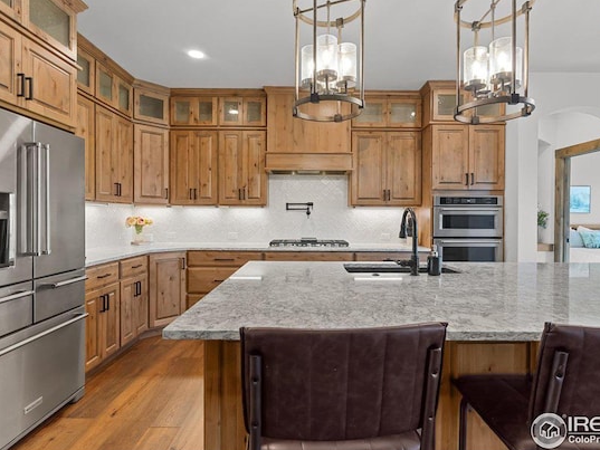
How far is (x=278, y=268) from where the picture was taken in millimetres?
2366

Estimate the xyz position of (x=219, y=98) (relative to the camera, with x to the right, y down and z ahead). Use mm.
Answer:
(-920, -1449, 4656)

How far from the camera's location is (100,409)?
101 inches

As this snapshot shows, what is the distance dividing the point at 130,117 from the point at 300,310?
12.3 feet

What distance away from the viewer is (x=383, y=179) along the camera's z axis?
461 centimetres

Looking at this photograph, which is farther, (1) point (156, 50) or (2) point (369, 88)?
(2) point (369, 88)

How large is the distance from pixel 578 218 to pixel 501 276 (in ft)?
24.7

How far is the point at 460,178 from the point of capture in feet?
14.0

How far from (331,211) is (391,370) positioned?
13.4 ft

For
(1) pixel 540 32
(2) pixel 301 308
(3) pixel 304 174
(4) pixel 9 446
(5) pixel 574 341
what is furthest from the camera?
(3) pixel 304 174

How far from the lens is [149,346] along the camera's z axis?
3892 mm

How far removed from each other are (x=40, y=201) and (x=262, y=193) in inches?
104

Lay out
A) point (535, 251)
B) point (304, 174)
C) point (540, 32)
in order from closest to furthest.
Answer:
point (540, 32)
point (535, 251)
point (304, 174)

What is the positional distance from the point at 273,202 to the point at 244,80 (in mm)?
1435

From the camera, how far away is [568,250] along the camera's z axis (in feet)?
20.1

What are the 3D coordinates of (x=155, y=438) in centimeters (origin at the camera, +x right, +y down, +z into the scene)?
(-80, 118, 222)

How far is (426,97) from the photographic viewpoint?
4463mm

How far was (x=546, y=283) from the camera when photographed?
187 cm

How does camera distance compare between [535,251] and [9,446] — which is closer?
[9,446]

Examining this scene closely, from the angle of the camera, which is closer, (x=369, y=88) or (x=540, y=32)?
(x=540, y=32)

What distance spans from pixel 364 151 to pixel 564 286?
10.0 ft

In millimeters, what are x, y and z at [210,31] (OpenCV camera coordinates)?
(-710, -1541, 3244)

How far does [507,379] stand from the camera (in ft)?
4.54
